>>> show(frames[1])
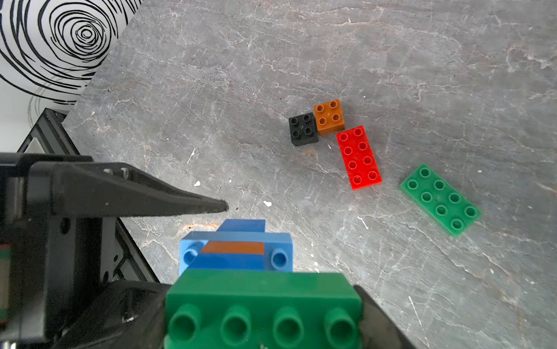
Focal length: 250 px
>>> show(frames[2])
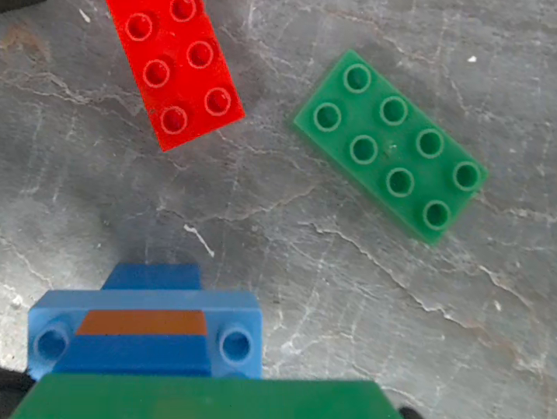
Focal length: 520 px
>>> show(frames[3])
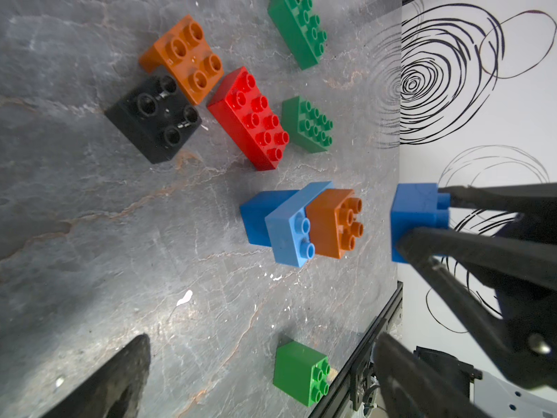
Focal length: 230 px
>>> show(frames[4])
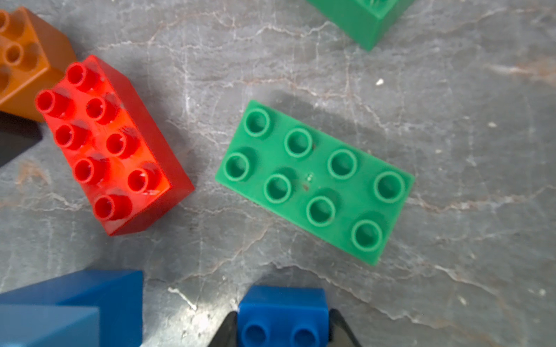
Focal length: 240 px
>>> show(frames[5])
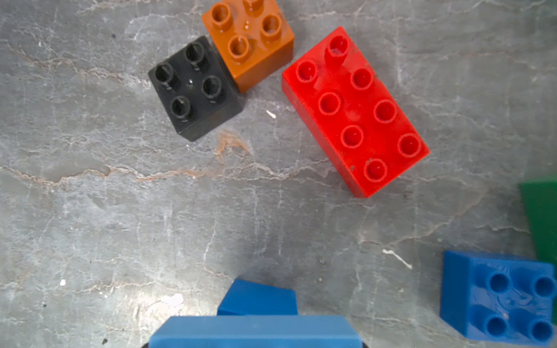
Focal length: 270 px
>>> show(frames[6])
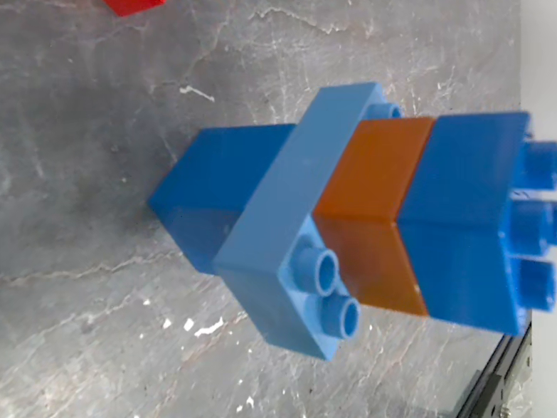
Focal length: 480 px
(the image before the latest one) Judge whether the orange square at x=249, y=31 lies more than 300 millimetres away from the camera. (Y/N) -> N.
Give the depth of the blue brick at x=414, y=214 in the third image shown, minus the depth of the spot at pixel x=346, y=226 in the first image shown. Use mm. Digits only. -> -175
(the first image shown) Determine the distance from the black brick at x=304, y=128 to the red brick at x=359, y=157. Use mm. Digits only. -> 74
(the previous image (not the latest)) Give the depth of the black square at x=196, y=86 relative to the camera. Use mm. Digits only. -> 125
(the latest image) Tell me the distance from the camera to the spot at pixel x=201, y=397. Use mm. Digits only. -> 163
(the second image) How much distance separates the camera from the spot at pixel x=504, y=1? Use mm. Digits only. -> 209
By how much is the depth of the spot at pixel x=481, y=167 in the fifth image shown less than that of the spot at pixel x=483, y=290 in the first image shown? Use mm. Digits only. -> 114
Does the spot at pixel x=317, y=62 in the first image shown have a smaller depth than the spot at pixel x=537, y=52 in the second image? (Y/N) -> N.
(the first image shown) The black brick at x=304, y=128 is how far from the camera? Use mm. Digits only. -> 309
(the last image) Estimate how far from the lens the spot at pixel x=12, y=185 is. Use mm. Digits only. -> 108
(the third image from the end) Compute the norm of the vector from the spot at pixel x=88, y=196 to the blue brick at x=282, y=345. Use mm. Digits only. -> 91
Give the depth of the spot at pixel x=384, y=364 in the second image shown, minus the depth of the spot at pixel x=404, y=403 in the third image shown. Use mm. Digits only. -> 133
